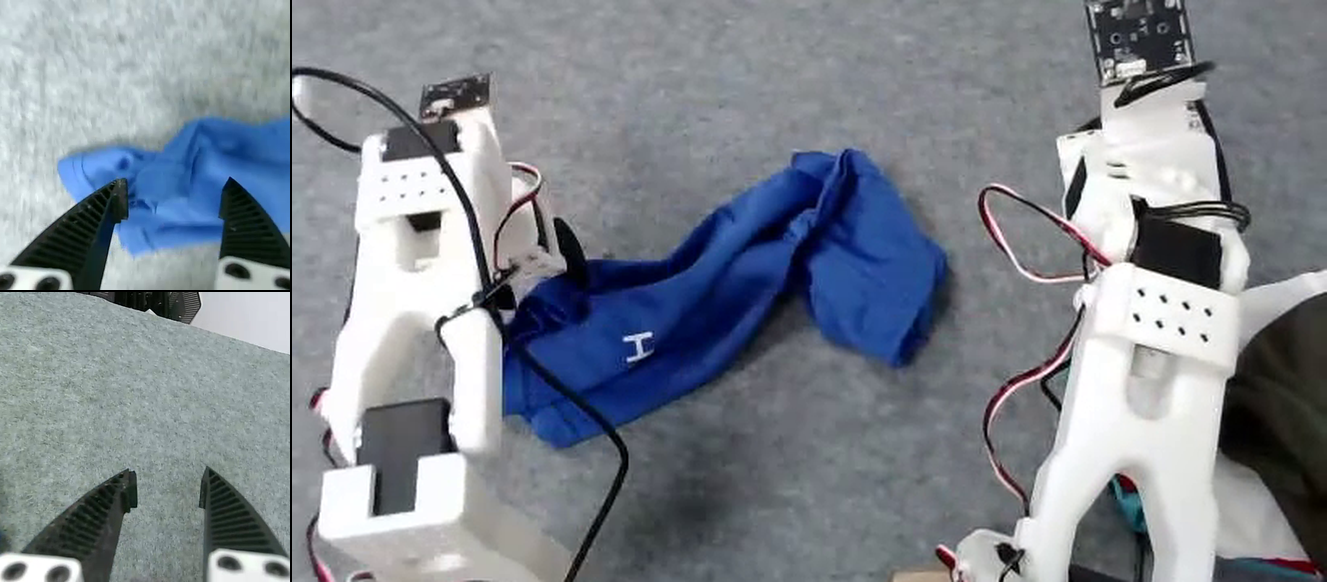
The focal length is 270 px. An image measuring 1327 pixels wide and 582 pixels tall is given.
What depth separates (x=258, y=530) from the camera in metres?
0.090

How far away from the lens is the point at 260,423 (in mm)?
347

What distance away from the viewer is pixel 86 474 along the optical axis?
26.3 centimetres

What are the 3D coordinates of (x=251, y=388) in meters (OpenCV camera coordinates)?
(0.142, -0.065, 0.365)

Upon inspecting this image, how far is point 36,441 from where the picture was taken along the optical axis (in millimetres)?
261

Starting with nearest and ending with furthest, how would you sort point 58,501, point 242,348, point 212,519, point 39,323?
point 212,519
point 58,501
point 39,323
point 242,348

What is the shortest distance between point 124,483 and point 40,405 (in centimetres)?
18.6

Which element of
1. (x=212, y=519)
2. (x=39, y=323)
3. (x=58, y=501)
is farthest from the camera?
(x=39, y=323)

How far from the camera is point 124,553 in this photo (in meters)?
0.247

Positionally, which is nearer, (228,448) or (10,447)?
(10,447)

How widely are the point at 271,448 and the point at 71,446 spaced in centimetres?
23.8

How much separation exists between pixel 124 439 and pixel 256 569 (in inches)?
8.80

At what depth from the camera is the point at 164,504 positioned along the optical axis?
10.78 inches

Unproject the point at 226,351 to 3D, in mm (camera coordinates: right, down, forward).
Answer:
(113, -119, 378)

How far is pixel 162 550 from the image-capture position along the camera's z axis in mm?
257

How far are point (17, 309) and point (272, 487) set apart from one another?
352 mm

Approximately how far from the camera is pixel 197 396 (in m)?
0.335

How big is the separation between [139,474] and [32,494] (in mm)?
100

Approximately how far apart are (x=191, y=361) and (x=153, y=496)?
0.601 ft

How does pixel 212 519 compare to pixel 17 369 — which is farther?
pixel 17 369

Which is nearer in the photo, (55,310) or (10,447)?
(10,447)

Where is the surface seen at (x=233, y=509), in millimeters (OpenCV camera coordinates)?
(33, 27, 101)

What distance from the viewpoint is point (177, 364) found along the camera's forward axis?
1.130ft
